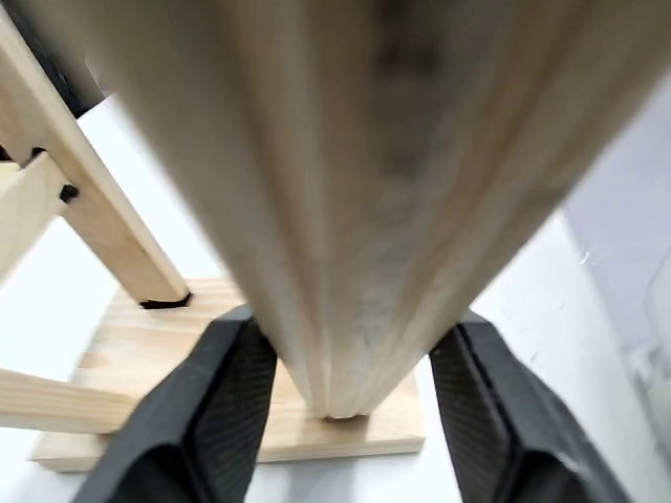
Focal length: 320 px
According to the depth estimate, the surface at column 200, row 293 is 246 mm from the camera.
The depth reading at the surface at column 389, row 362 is 82 mm.
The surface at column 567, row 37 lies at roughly 34 mm from the camera.
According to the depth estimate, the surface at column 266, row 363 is 80 mm from the camera.
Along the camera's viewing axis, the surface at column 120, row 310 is 245 mm out.
